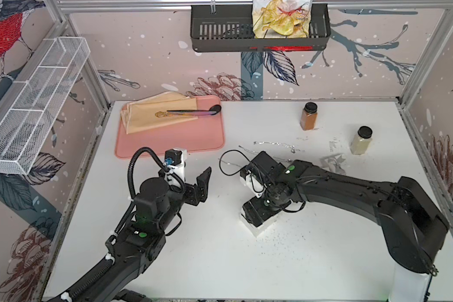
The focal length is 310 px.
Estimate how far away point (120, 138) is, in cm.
112.1
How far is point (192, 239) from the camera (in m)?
0.90
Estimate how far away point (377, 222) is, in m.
0.49
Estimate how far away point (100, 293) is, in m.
0.49
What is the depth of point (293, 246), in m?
0.87
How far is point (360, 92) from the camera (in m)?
1.25
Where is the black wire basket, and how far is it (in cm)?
(215, 28), 95.5 cm
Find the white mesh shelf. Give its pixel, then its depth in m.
(33, 102), 0.801 m
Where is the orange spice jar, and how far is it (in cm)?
(309, 118), 110.4 cm
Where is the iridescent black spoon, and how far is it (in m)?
(216, 109), 1.189 m
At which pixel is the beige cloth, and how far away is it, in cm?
(139, 116), 118.5 cm
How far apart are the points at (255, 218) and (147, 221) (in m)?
0.28
